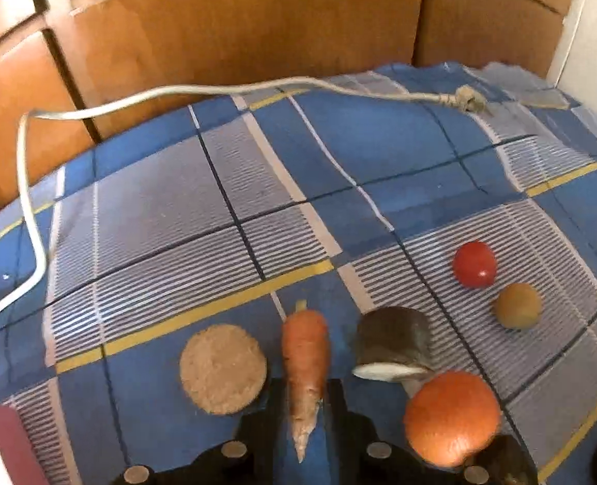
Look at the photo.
1. From the camera, how far is the surface at (x=537, y=323) in cm? Number only.
14.1
2. What is the distance between the camera and the surface at (x=512, y=410) in cm? Number only.
11.3
3. From where this photo was taken, how far away is the surface at (x=199, y=398) in cm? Number only.
10.3
4. depth from camera for the surface at (x=231, y=442)
[cm] Number only.
7.1
5. how far is it the surface at (x=48, y=192) to the surface at (x=199, y=398)
[cm] Number only.
24.5
6. What's the camera depth reading for the surface at (x=48, y=192) in cm? Number only.
21.8
7. Depth of the surface at (x=453, y=294) from the viewer in cm? Number only.
15.5
